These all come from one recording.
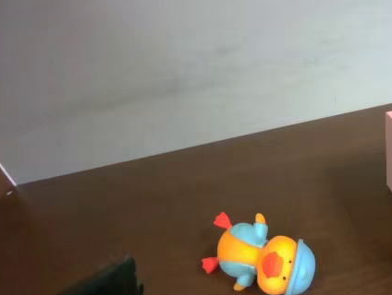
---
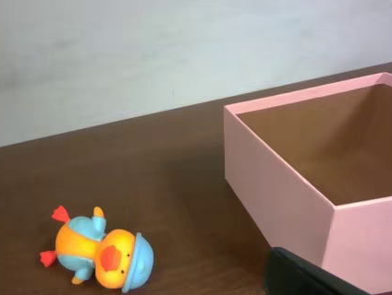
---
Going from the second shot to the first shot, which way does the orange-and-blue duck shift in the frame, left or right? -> right
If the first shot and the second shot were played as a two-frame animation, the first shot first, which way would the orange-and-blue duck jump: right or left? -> left
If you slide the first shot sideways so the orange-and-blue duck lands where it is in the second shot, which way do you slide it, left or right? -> left
